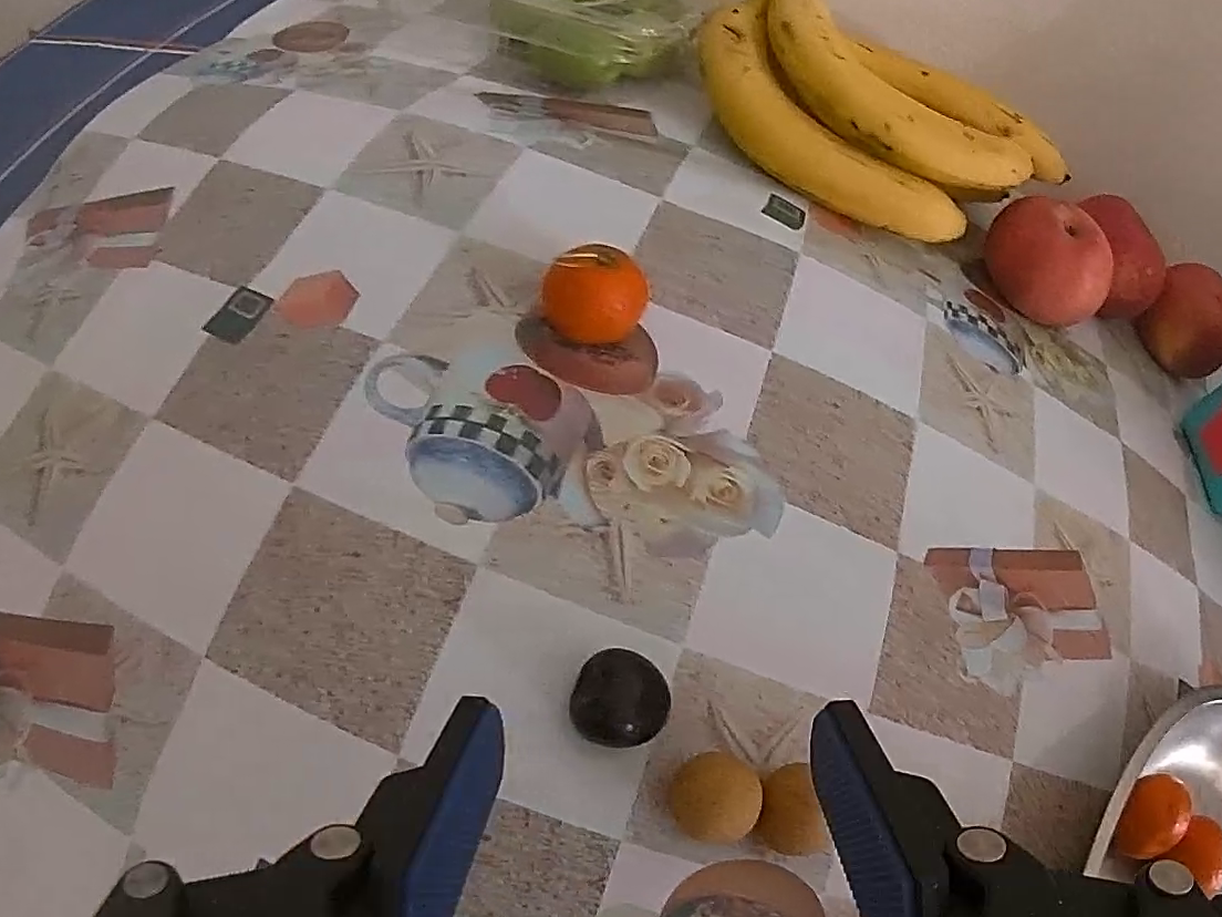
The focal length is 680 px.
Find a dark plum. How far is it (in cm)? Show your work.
Pixel: (620, 697)
Opposite edges: (574, 684), (669, 716)
Apparent size = √((669 - 574)² + (716 - 684)²) = 100 px
Actual size ≈ 2.8 cm
Distance from the camera = focal length · actual size / apparent size = 680 · 2.8 / 100 = 19.0 cm
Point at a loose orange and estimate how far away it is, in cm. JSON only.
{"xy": [596, 292], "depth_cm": 21.9}
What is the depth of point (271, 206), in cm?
23.3
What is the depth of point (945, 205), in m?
0.296
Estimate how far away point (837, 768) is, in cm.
10.2
